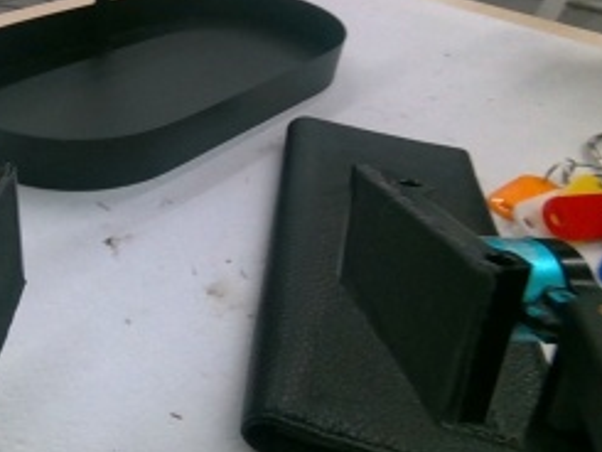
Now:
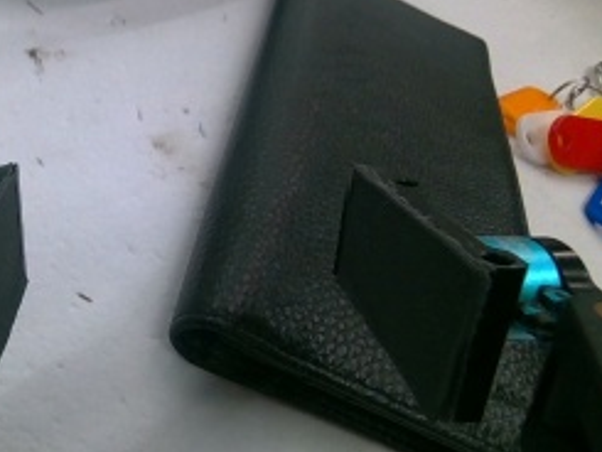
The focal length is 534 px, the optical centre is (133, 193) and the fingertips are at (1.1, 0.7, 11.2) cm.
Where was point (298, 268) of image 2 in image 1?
[328, 366]
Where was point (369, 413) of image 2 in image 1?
out of view
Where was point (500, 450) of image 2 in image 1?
out of view
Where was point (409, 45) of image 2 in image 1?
[399, 170]
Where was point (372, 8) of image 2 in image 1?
[361, 145]
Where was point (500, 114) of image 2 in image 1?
[488, 211]
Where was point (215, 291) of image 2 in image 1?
[267, 392]
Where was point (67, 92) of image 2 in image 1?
[138, 265]
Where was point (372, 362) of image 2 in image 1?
[397, 433]
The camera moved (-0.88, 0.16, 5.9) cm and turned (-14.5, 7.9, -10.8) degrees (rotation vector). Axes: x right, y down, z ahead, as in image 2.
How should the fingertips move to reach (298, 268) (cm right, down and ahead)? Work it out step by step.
Same point in image 1: (328, 366)
Lens distortion: small
Without the rotation = (328, 366) rotated by (14.5, -7.9, 10.8) degrees = (220, 246)
Parallax in x = 220 − 298 = -78 px
Pixels from centre = 220 − 133 = 87 px
Depth = (focal length × move right − pixels from centre × move ahead) ÷ parallax = (534 × (-0.88) − 87 × 5.9) ÷ (-78) = (-469.92 − 513.3) ÷ (-78) = -983.22 ÷ (-78) = 12.6 cm
Right of the camera = (x − centre x) × depth ÷ focal length = (298 − 133) × 12.6 ÷ 534 = 3.9 cm
Down from the camera = (y − centre y) × depth ÷ focal length = (268 − 193) × 12.6 ÷ 534 = 1.8 cm
From the fingertips = (right, down, depth) − fingertips = (3.9, 1.8, 12.6) − (1.1, 0.7, 11.2) = (2.8, 1.1, 1.4) cm
Would the fingertips close on that exact spot? maybe
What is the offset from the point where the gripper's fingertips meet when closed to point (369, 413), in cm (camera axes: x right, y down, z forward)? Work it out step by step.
Same point in image 1: out of view, so can't triangulate
Depth ≈ 11.9 cm
Right of the camera = (x − centre x) × depth ÷ focal length = (369 − 133) × 11.9 ÷ 534 = 5.3 cm
Down from the camera = (y − centre y) × depth ÷ focal length = (413 − 193) × 11.9 ÷ 534 = 4.9 cm
From the fingertips = (right, down, depth) − fingertips = (5.3, 4.9, 11.9) − (1.1, 0.7, 11.2) = (4.2, 4.2, 0.7) cm
Would the fingertips close on that exact spot? no
